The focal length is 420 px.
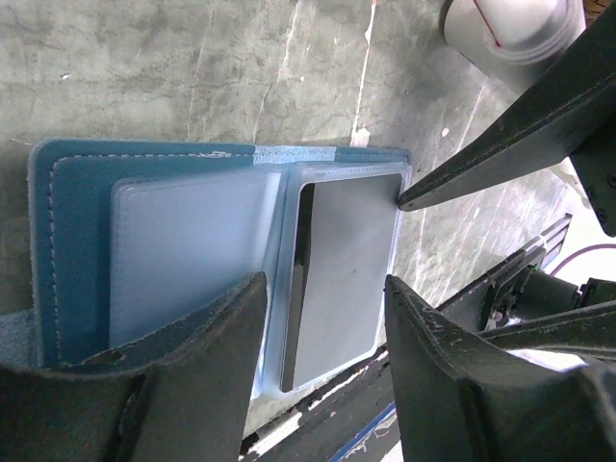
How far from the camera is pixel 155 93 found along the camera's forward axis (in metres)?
0.11

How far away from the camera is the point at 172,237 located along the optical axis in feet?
0.38

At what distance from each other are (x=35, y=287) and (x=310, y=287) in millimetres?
88

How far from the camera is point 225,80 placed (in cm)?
11.8

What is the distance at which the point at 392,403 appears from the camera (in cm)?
30.8

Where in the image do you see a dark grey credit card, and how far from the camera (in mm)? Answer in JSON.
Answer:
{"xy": [342, 260], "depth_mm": 166}

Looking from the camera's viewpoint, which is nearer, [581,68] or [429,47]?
[581,68]

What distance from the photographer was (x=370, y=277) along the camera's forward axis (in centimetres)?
18.4

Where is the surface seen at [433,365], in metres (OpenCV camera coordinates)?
(0.022, 0.023, 0.070)

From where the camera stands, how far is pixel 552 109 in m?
0.12

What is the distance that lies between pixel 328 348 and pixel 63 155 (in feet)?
0.42

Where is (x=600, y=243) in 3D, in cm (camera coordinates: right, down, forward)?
(49.5, 2.2, 66.3)

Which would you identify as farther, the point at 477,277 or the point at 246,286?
the point at 477,277

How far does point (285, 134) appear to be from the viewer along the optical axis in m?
0.14

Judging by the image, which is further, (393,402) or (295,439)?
(393,402)

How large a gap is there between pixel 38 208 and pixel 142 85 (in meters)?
0.04

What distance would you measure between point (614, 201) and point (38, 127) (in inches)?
7.26

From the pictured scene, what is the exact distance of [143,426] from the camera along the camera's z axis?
5.9 cm
